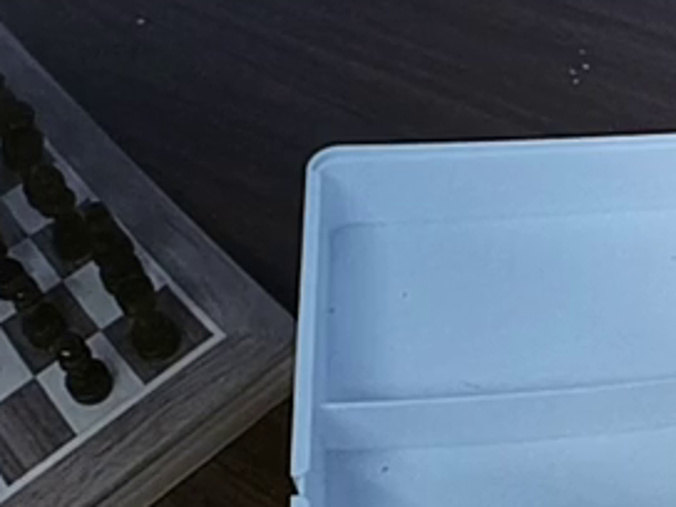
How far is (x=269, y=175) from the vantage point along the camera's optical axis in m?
0.37

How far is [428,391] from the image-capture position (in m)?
0.29

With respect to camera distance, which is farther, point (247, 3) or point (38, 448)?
point (247, 3)

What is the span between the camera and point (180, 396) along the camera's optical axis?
0.28 metres

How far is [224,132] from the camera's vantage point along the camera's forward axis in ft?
1.29

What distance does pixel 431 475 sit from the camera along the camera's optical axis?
0.28 meters

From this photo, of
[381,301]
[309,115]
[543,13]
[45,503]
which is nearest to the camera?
[45,503]

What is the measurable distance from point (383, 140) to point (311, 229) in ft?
0.33

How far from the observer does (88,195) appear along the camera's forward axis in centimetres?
34.2

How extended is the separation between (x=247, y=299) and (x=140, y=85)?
174 millimetres

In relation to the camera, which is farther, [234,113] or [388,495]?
[234,113]

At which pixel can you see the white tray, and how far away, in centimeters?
(627, 388), 27.0 centimeters

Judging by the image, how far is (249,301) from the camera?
0.30 metres

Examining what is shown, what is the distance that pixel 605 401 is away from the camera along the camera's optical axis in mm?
272

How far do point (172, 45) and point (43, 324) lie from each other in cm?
20.2

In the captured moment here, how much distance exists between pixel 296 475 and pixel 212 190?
0.17m

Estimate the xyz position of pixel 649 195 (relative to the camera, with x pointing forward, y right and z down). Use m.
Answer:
(0.327, 0.127, -0.023)

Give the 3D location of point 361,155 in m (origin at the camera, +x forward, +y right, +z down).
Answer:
(0.319, 0.009, -0.037)
